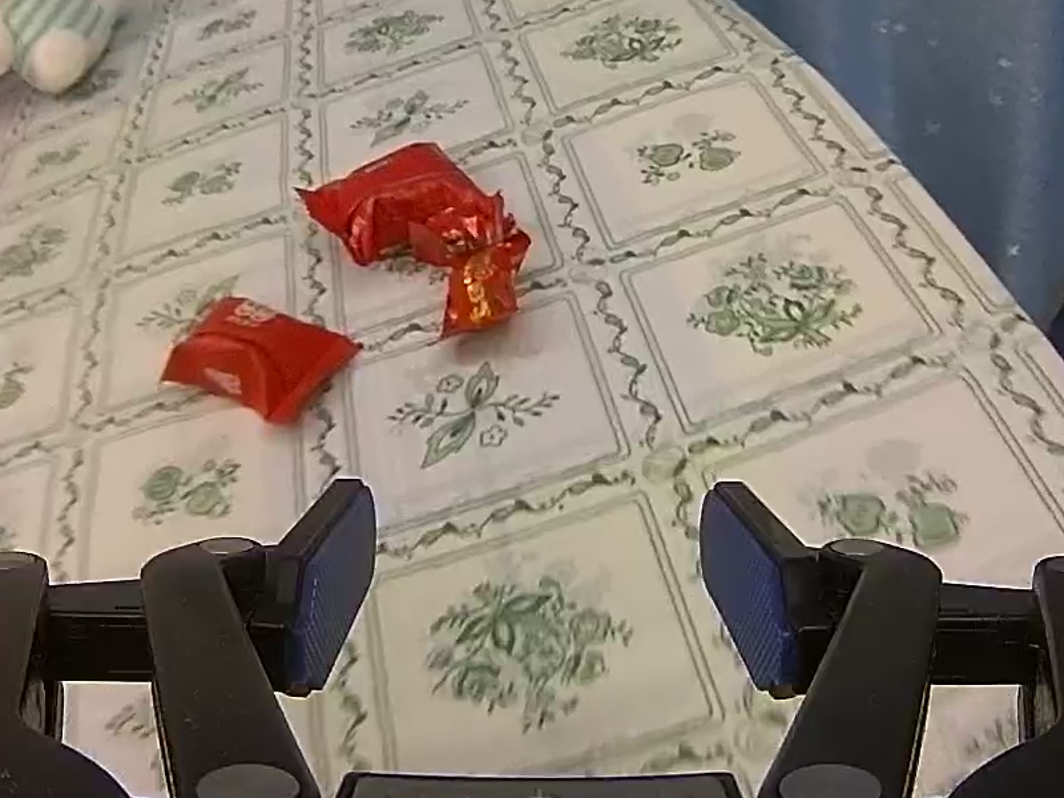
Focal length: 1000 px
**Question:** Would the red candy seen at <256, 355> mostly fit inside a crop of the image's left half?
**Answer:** yes

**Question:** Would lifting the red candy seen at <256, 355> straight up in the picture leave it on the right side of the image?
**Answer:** no

